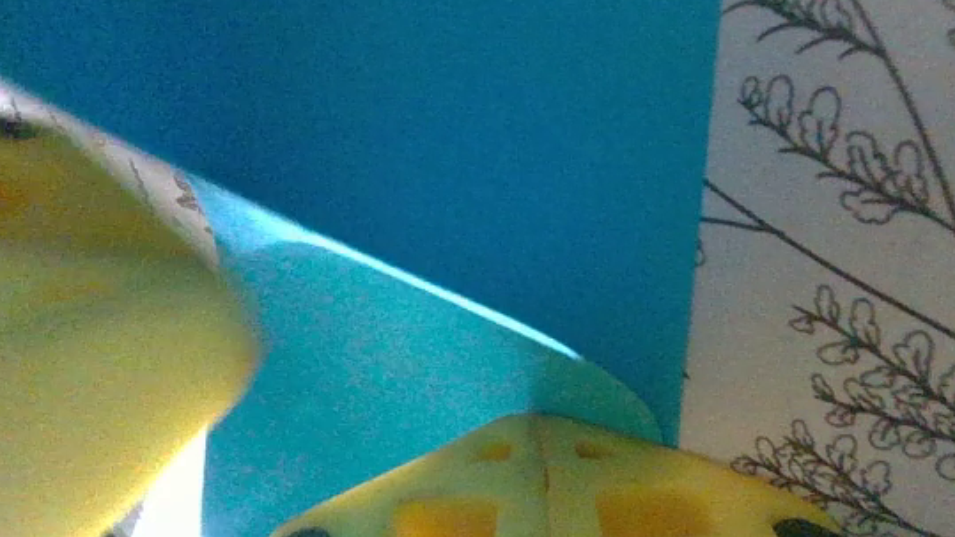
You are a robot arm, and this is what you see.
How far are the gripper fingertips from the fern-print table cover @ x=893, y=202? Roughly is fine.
Around 6 cm.
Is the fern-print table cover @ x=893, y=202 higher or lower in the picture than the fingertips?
Higher.
